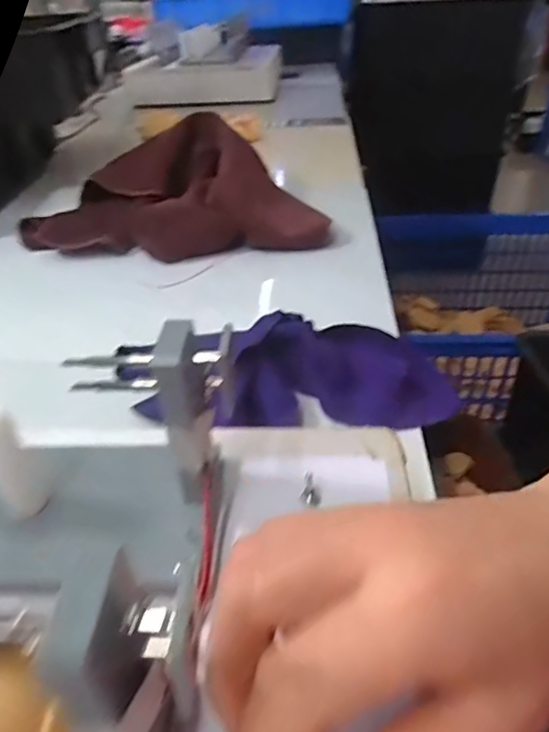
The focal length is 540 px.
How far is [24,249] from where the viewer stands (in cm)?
60.3

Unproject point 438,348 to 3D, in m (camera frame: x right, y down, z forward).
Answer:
(0.297, -0.031, 0.971)

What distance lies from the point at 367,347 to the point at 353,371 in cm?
2.8

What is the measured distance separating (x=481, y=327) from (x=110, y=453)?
1.351 m

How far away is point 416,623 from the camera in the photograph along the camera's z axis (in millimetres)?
134

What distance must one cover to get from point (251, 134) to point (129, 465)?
812mm

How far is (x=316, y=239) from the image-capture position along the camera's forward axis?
565 millimetres

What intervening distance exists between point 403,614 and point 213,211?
0.488 m

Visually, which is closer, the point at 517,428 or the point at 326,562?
the point at 326,562

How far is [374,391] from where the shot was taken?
0.376 meters

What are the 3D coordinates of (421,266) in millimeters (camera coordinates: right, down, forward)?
(412, -280, 1509)

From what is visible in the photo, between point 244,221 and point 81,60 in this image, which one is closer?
point 244,221

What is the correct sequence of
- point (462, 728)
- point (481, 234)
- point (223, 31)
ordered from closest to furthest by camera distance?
point (462, 728) → point (223, 31) → point (481, 234)

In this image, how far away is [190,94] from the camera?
3.687 feet

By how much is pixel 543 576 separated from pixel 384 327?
0.417 metres

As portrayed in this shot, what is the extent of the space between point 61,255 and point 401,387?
0.396 m

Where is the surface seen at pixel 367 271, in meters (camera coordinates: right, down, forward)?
(0.099, -0.101, 0.574)

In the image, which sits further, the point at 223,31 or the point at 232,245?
the point at 223,31

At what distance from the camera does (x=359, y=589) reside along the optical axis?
0.141 meters

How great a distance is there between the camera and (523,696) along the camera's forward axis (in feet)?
0.459

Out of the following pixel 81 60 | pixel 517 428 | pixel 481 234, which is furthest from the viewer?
pixel 481 234

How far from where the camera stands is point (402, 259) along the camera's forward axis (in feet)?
4.941

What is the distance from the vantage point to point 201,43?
1.166m
